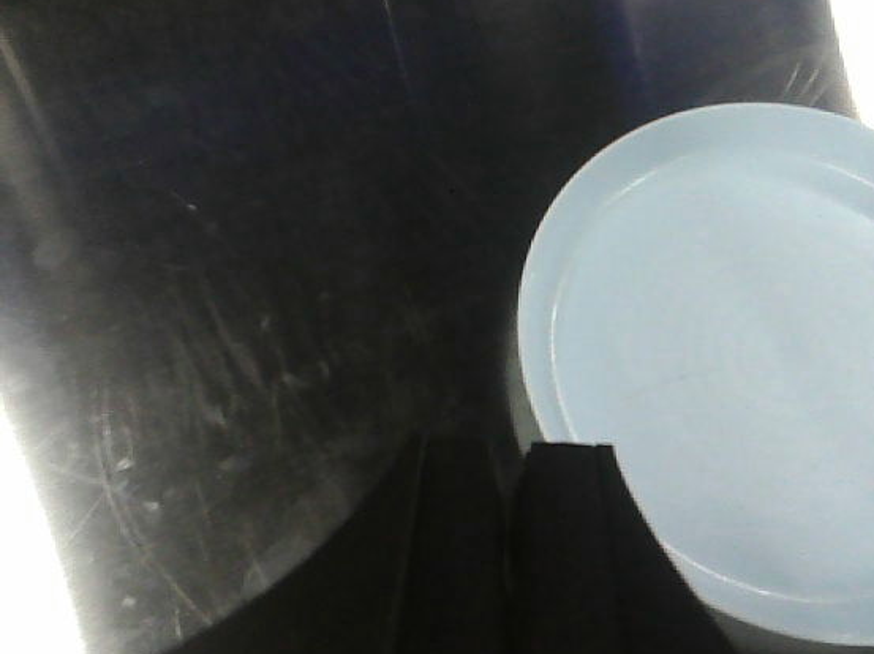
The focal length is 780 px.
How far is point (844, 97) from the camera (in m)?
0.317
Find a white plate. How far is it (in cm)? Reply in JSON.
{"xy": [767, 291], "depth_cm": 27.7}
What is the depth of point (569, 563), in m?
0.085
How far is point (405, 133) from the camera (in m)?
0.292
